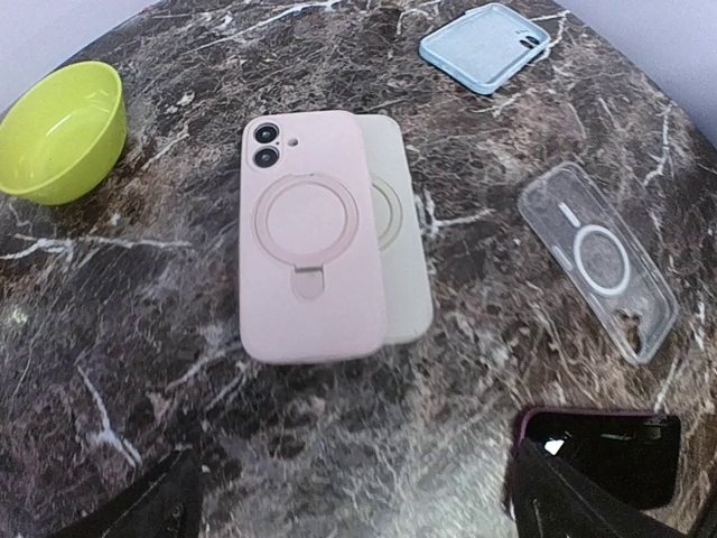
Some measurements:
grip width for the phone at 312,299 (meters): 0.07
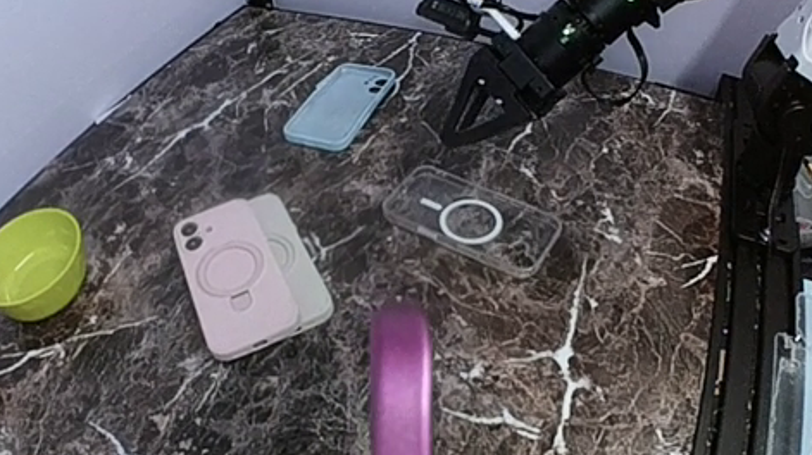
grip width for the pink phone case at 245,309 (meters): 0.07
